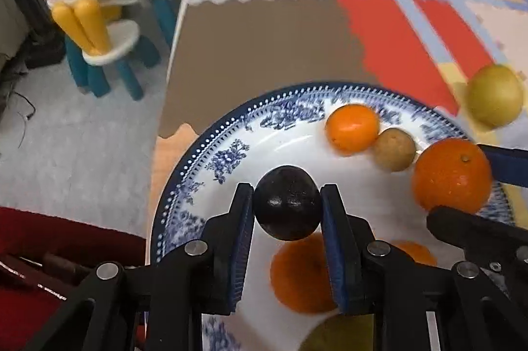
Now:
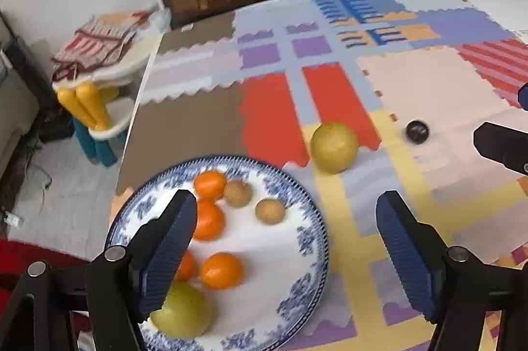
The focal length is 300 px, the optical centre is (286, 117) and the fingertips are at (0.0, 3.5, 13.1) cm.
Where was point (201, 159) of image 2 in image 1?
[322, 87]
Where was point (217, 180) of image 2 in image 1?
[367, 121]
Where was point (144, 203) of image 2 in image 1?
[227, 152]
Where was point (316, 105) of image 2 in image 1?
[443, 42]
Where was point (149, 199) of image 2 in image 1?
[235, 146]
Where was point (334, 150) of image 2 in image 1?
[512, 98]
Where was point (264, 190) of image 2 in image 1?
[424, 142]
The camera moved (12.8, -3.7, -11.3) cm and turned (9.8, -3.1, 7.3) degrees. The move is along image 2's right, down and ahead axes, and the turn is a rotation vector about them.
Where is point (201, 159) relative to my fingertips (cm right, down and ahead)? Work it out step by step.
Same point in image 1: (322, 87)
Lens distortion: small
Without the rotation = (322, 87) rotated by (-9.8, 3.1, -7.3) degrees = (338, 133)
Shift in x = 338 - 201 = 137 px
Pixels from centre = 338 - 286 = 52 px
Depth = (focal length * move right - pixels from centre * move ahead) / shift = (300 * 12.8 - 52 * (-11.3)) / 137 = (3840 - (-587.6)) / 137 = 4427.6 / 137 = 32.3 cm
Right of the camera ≈ -9.5 cm
Down from the camera ≈ 4.7 cm
Offset = (right, down, depth) - fingertips = (-9.5, 4.7, 32.3) - (0.0, 3.5, 13.1) = (-9.5, 1.2, 19.2) cm
Between the fingers? no
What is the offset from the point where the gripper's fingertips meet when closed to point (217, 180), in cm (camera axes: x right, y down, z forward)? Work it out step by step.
Same point in image 1: (367, 121)
Lens distortion: small
Without the rotation = (367, 121) rotated by (-9.8, 3.1, -7.3) degrees = (389, 161)
Shift in x = 389 - 217 = 172 px
Pixels from centre = 389 - 286 = 103 px
Depth = (focal length * move right - pixels from centre * move ahead) / shift = (300 * 12.8 - 103 * (-11.3)) / 172 = (3840 - (-1163.9)) / 172 = 5003.9 / 172 = 29.1 cm
Right of the camera ≈ -7.0 cm
Down from the camera ≈ 6.4 cm
Offset = (right, down, depth) - fingertips = (-7.0, 6.4, 29.1) - (0.0, 3.5, 13.1) = (-7.0, 2.9, 16.0) cm
Between the fingers? no
